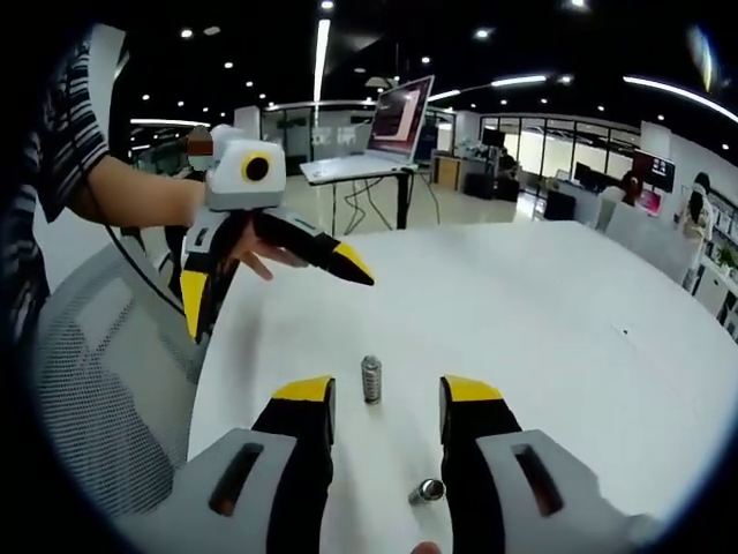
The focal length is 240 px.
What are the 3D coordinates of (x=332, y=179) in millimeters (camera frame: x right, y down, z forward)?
(-102, -207, 504)

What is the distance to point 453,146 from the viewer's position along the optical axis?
5.073 meters

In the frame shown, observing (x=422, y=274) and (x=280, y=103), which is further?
(x=280, y=103)

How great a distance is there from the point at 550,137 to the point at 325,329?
239.28 inches

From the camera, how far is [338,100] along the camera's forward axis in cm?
461.0

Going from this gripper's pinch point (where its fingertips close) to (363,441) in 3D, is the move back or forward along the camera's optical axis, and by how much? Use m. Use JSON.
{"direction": "forward", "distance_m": 0.040}

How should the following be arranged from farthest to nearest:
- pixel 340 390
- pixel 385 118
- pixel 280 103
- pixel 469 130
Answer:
pixel 469 130 > pixel 280 103 > pixel 385 118 > pixel 340 390

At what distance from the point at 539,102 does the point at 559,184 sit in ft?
7.187

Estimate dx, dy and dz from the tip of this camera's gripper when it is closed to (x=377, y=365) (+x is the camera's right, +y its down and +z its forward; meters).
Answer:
(-0.005, 0.008, 0.051)

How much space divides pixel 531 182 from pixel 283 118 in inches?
229.73

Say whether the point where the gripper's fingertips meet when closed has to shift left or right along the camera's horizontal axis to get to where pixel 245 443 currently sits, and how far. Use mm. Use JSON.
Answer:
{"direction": "left", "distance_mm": 46}

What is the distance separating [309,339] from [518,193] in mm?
5420

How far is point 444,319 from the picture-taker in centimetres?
30.5

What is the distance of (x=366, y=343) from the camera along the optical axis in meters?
0.271

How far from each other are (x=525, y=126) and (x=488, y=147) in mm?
1496

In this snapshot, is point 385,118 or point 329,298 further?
point 385,118

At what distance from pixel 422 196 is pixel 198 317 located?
4561mm

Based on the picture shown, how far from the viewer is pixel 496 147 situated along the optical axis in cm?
406.3

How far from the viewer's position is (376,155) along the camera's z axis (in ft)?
2.343

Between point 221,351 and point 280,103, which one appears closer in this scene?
point 221,351

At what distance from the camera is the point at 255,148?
0.571ft

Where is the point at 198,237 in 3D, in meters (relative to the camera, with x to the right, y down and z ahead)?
(-0.143, -0.029, 0.155)

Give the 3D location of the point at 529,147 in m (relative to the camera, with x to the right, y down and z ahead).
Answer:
(3.507, -2.940, 4.342)

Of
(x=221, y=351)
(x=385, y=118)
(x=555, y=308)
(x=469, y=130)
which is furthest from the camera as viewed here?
(x=469, y=130)

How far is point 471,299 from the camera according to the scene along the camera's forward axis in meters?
0.342

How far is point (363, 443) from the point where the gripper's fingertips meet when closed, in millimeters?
87

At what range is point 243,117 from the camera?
4.207m
